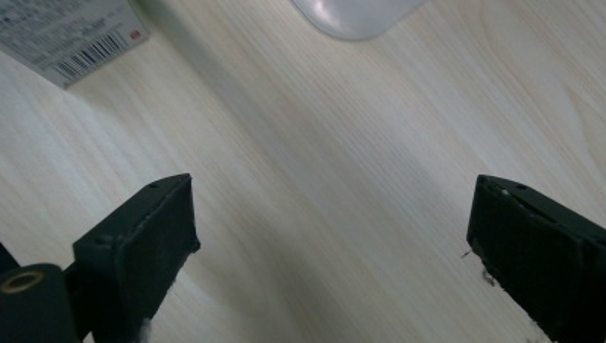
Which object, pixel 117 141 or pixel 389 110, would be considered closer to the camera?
pixel 117 141

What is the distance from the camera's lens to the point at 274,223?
15.1cm

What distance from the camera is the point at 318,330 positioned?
14.7 cm

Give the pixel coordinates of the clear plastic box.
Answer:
[362, 6]

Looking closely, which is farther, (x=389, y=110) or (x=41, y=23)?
(x=389, y=110)

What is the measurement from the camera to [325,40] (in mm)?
166

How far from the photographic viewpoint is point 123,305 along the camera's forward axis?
0.06 metres

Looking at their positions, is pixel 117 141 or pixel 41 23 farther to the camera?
pixel 117 141

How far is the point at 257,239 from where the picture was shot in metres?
0.15

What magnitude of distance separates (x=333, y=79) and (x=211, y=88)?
2.32 inches

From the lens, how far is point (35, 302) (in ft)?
0.17

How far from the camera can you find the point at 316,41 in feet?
0.54

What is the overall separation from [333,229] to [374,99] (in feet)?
0.22

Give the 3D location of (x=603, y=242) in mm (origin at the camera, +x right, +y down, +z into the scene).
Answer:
(55, 13, 60)

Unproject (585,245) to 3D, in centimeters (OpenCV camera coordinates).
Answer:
(5.2, 1.4, 6.0)

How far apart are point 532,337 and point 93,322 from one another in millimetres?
189

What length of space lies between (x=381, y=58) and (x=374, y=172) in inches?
2.34

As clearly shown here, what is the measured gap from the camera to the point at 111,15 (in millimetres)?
127
